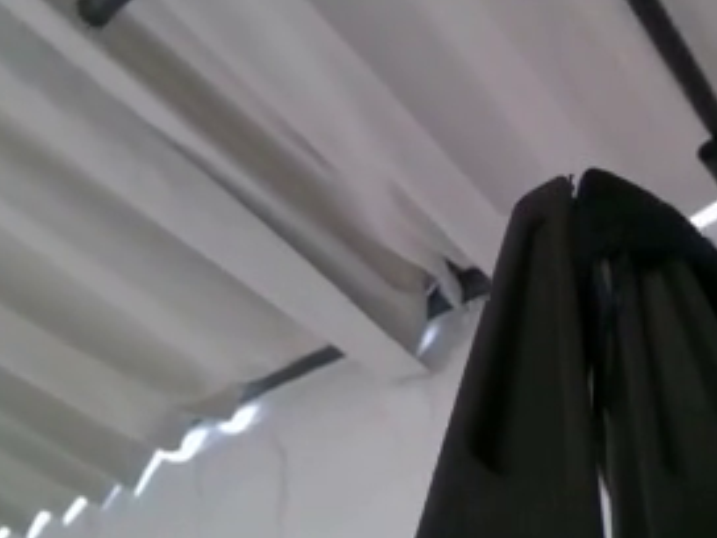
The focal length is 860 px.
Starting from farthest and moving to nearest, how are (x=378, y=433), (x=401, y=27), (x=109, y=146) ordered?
(x=378, y=433) → (x=109, y=146) → (x=401, y=27)

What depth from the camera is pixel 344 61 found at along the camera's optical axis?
4.708ft

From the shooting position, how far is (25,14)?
4.752ft

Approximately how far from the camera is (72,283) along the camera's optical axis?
2.00 metres

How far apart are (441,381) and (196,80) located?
782 mm

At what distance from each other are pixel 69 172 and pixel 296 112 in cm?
50.8

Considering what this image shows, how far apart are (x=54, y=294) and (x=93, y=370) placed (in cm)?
23.8

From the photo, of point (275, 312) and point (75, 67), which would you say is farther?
point (275, 312)

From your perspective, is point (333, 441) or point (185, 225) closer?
point (185, 225)

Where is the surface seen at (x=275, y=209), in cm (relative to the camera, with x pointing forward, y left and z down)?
(170.9, 15.1, -11.6)

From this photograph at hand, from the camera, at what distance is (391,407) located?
6.270ft

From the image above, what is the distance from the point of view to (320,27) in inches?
54.86

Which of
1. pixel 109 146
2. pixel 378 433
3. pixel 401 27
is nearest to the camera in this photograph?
pixel 401 27

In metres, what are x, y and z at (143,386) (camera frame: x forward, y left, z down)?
(2.221, 0.507, 0.284)

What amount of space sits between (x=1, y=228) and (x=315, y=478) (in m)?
0.83

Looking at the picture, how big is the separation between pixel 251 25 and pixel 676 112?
2.404 ft

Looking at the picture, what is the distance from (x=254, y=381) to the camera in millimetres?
2225

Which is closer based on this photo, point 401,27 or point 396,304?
point 401,27

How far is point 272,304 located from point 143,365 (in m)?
0.40

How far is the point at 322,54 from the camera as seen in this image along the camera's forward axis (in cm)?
142.5

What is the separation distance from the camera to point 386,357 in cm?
190.6

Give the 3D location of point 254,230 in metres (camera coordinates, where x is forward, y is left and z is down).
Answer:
(1.709, 0.190, -0.075)

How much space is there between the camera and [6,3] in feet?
4.72
